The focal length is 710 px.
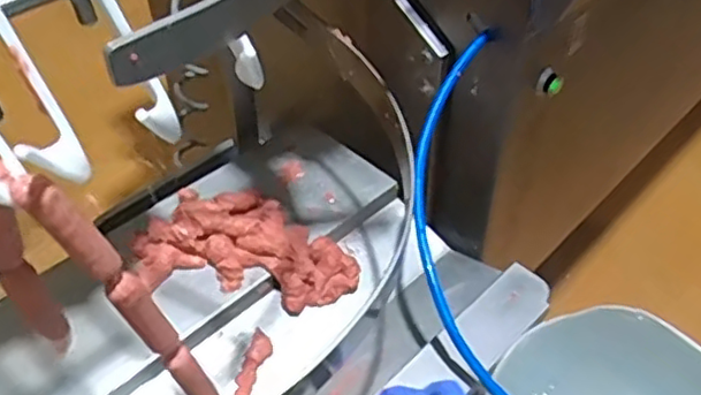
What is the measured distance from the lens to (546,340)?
844 mm

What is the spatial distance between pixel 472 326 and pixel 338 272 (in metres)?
0.181

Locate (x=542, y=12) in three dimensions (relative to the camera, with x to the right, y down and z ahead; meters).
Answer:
(0.225, -0.217, 0.810)

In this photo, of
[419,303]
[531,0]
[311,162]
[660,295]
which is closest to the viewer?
[531,0]

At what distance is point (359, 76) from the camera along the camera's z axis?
0.818 metres

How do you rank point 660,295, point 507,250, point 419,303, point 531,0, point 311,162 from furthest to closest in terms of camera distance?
point 660,295, point 507,250, point 311,162, point 419,303, point 531,0

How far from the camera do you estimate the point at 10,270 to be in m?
0.507

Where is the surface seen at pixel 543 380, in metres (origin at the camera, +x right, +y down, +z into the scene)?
(0.236, 0.223, 0.842)

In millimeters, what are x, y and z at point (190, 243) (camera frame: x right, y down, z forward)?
(-188, 55, 883)

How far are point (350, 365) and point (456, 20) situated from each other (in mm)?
448

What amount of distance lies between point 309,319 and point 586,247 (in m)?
1.095

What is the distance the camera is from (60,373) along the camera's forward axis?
2.658ft

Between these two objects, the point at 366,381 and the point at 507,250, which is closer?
the point at 366,381

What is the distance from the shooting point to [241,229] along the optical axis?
2.882ft

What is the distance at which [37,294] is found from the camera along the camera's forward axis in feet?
1.748

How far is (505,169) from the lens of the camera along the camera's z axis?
1057mm

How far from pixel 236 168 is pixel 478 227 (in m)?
0.394

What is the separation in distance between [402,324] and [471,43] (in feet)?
1.192

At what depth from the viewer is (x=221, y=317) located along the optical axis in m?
0.873

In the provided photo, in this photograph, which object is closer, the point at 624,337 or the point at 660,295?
the point at 624,337

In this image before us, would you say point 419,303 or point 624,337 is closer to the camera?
point 624,337

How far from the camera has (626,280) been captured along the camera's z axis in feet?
5.757

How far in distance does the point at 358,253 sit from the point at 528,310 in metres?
0.244
